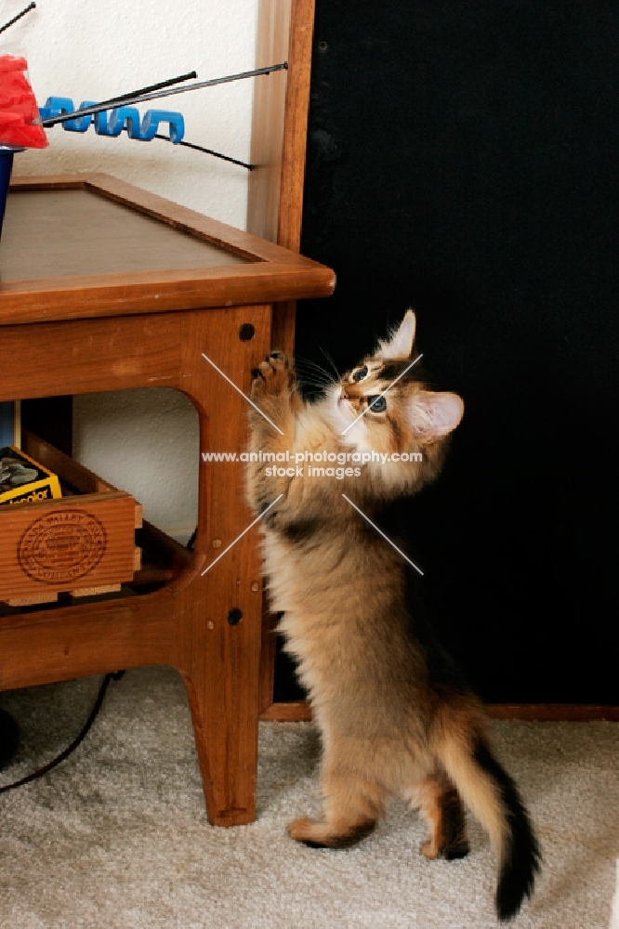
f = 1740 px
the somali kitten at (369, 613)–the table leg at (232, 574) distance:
0.3 ft
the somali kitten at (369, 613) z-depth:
4.1 ft
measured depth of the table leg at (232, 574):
4.1 ft
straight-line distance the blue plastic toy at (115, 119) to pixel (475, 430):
1.2 ft
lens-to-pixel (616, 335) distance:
4.6 ft
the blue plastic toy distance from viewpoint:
4.5 ft
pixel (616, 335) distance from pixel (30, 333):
1.7 ft
